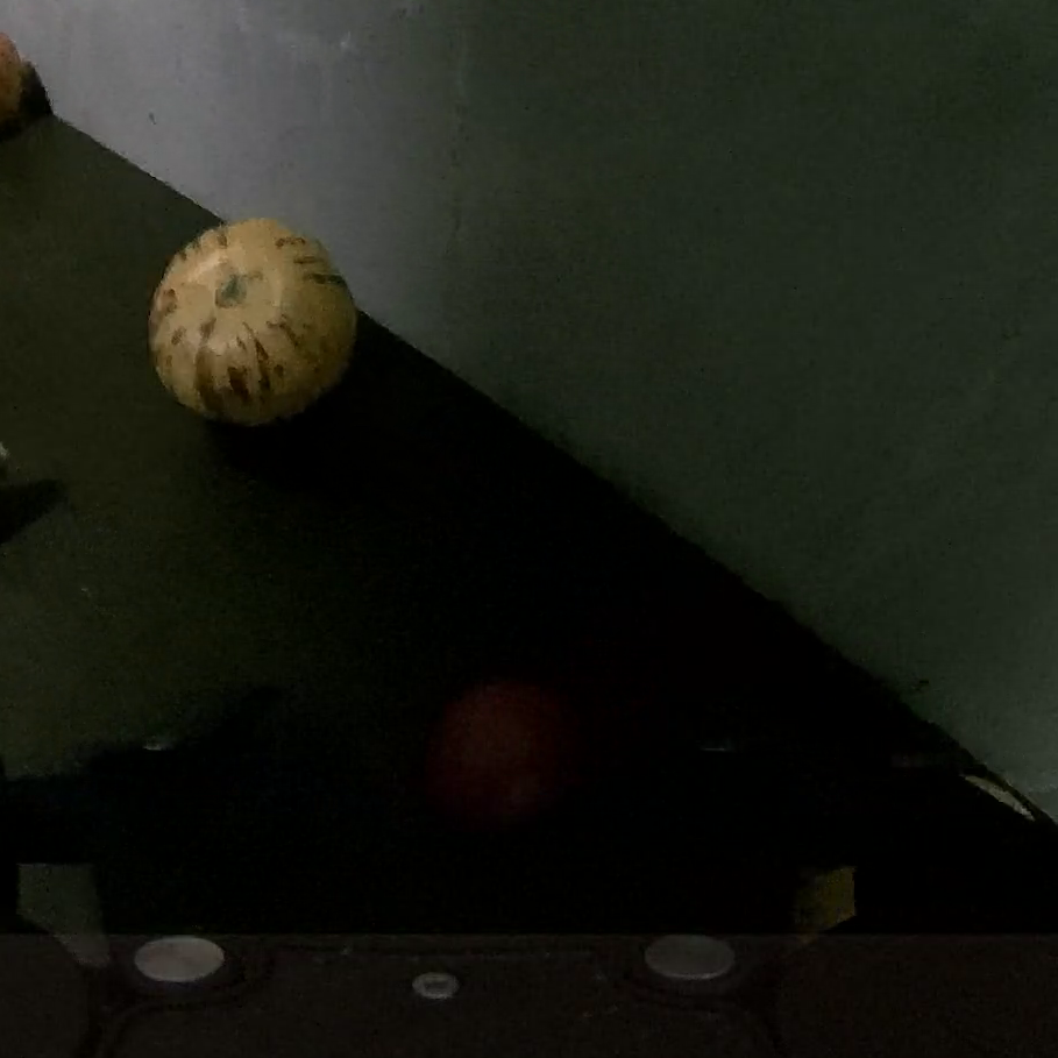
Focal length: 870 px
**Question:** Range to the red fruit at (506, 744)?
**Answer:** 6in

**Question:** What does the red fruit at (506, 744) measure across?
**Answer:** 1in

